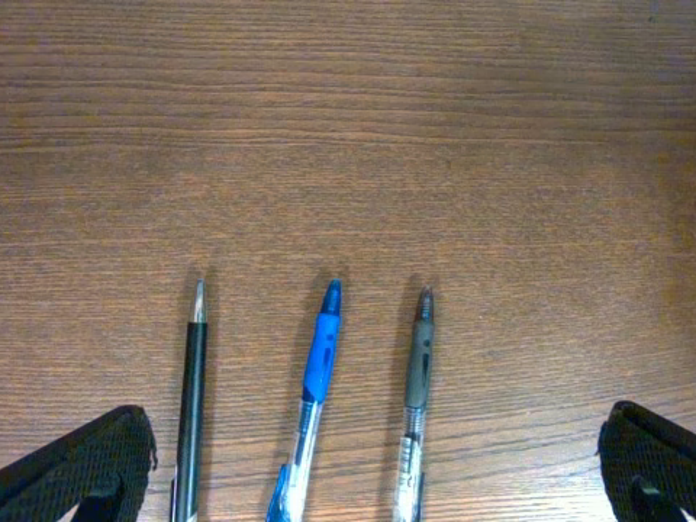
- Is the camera closer to the spot at 13,471 than to the spot at 688,295? True or false?
= true
- How far is the spot at 65,254 from me, looking through this camera, in cm? Just the number.
= 23.1
- What's the as-the-crow-flies distance from the spot at 328,440 to the spot at 176,290, in cm? Just the number.
= 10.2
- 30 cm — is the spot at 328,440 closer than that to the camera? True or false?
= true
- What depth would a depth sensor at the camera report for the spot at 582,60, in cm? Just the number.
= 24.4
- At what distance from the camera does the spot at 363,284 appear, in cm? Just the number.
= 23.2
